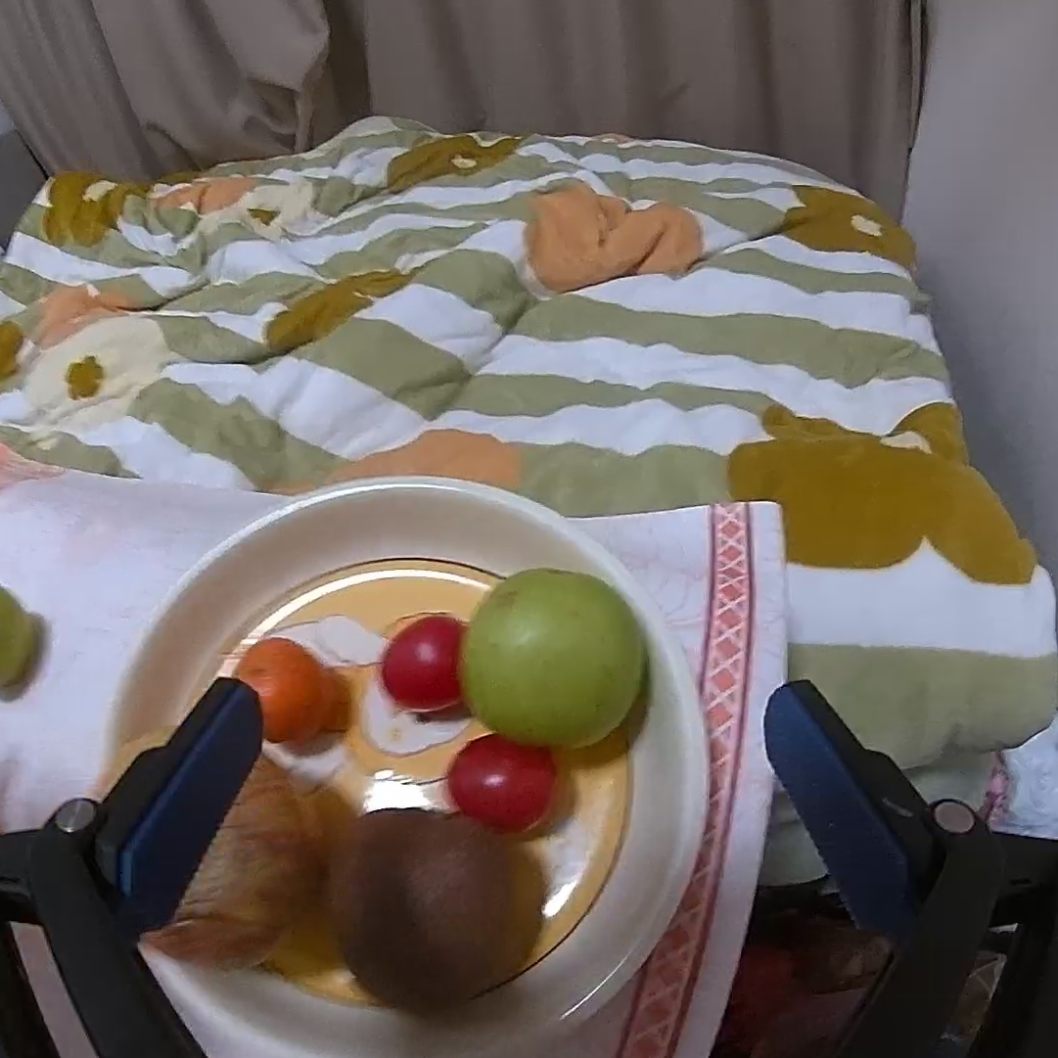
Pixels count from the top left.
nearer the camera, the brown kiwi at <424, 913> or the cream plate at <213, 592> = brown kiwi
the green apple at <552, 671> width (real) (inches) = 2.0
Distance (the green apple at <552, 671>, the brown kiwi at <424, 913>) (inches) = 2.8
